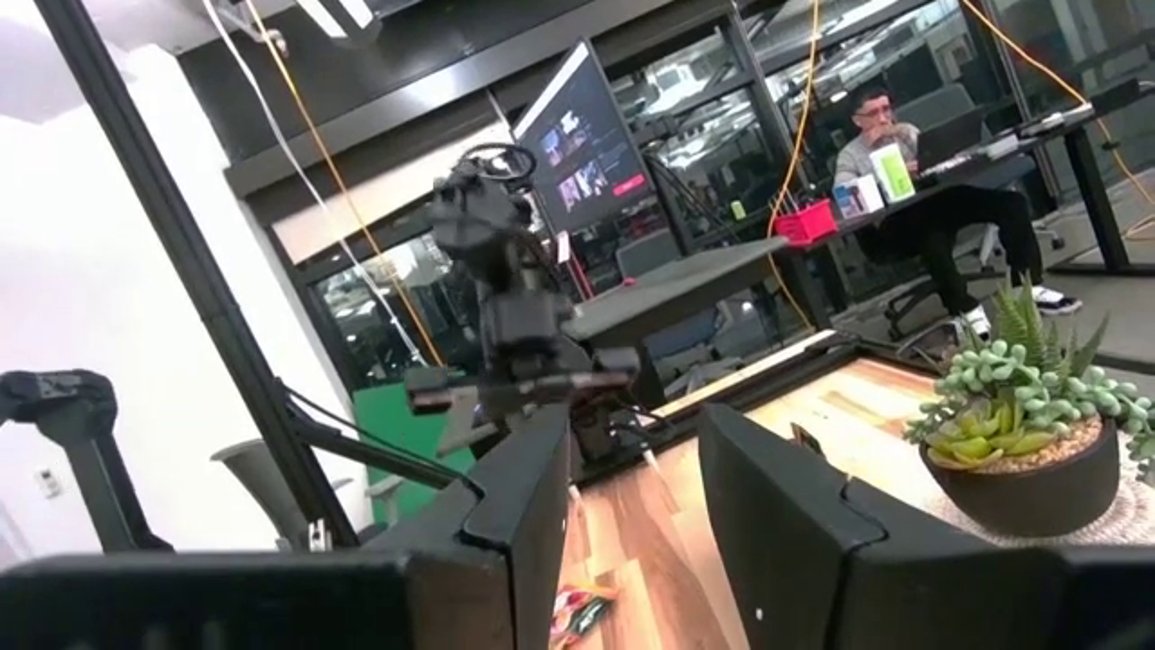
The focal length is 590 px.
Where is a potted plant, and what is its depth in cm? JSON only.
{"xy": [1016, 441], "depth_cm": 32.9}
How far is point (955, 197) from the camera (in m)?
2.67
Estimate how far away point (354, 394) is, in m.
3.86
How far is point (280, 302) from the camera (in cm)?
358.0
